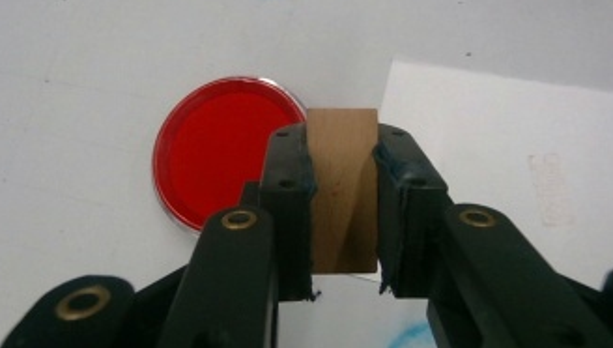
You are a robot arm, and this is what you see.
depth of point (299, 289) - 0.084m
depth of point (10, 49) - 0.245m
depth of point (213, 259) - 0.066m
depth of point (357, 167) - 0.096m
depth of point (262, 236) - 0.071m
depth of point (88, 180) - 0.212m
